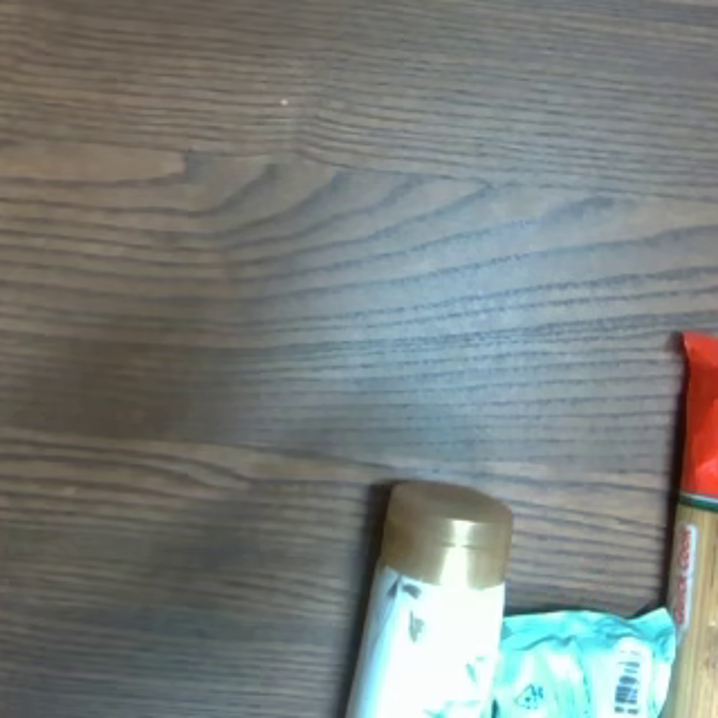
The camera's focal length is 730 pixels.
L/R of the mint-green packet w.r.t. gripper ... right
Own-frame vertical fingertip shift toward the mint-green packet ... down
